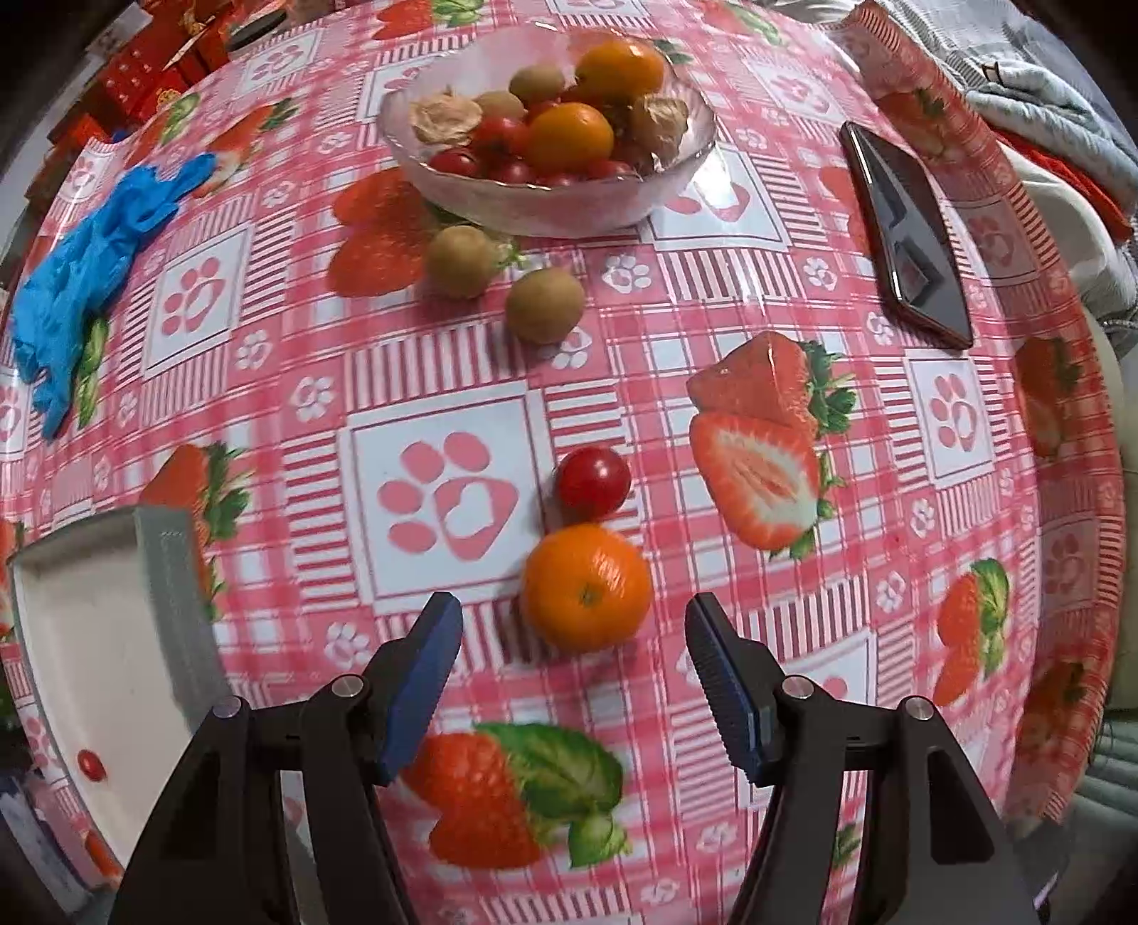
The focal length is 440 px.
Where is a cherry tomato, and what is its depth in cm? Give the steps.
Pixel: (592, 482)
Edge pixels: (553, 486), (632, 482)
Span in the image = sqrt((632 - 553)^2 + (486 - 482)^2) = 79 px
True span ≈ 2.4 cm
Distance from the camera = focal length * true span / span in the image = 440 * 2.4 / 79 = 13.4 cm
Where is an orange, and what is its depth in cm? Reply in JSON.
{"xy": [588, 588], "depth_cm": 11.7}
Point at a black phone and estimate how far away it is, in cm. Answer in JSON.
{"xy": [907, 232], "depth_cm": 17.0}
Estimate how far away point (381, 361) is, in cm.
14.9
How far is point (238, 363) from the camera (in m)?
0.143
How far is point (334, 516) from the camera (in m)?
0.143
